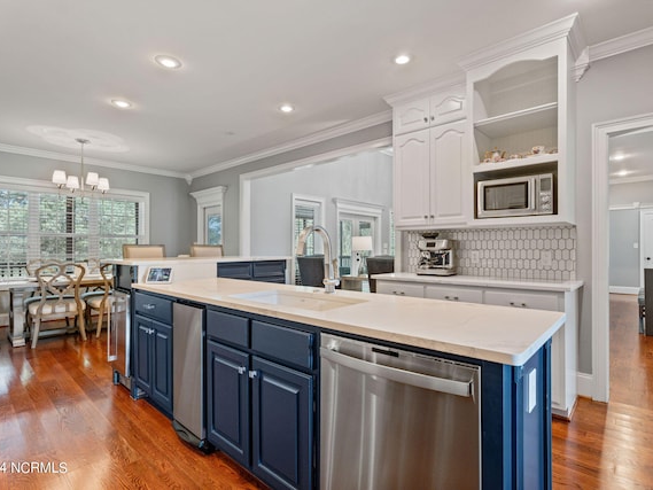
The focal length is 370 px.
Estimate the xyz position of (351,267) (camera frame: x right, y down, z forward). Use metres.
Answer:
(0.56, 0.51, 8.31)

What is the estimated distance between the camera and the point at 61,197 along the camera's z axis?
19.7 ft

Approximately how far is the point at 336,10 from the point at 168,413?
280cm

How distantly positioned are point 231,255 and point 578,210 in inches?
199

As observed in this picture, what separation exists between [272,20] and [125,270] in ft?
7.11

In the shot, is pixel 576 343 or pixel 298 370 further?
pixel 576 343

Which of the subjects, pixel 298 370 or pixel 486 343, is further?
pixel 298 370

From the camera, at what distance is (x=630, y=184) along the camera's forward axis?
8.50 meters

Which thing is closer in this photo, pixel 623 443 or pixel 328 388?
pixel 328 388

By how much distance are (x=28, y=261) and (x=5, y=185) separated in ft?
3.71

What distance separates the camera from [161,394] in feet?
8.17

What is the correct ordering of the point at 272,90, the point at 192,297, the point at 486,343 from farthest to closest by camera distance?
the point at 272,90 → the point at 192,297 → the point at 486,343

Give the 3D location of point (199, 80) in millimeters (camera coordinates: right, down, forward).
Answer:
(-1135, -1463, 3357)

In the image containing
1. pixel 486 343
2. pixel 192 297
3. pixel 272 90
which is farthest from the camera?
pixel 272 90

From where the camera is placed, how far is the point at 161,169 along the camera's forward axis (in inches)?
275

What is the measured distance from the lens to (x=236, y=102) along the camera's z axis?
3895 millimetres

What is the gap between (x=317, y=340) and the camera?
1.48 m

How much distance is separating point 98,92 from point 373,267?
12.2 ft

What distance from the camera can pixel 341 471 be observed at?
4.51 ft

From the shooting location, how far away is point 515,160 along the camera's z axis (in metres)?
2.81

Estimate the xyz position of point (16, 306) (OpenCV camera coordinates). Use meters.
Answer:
(-3.59, 0.72, 4.39)

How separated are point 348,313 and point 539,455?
854mm

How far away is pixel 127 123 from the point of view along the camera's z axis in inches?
176
